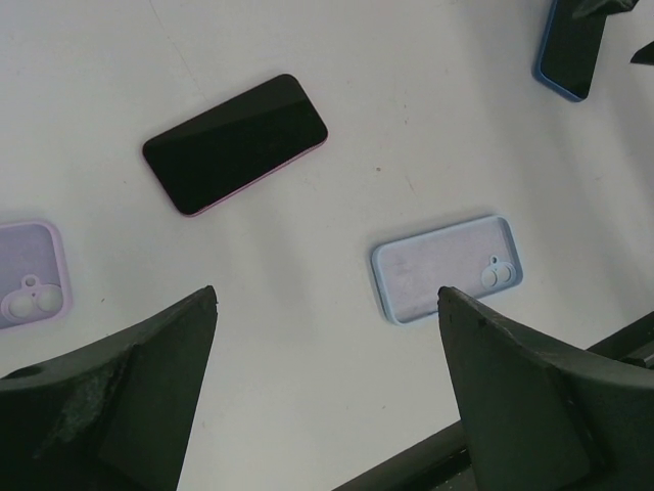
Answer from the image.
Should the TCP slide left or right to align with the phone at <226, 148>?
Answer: left
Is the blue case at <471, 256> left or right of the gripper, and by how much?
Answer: right by 14.1cm
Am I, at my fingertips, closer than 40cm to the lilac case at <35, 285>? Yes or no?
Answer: yes
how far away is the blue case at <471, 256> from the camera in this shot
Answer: approx. 39.0cm
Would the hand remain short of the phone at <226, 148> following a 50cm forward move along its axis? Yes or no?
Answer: no
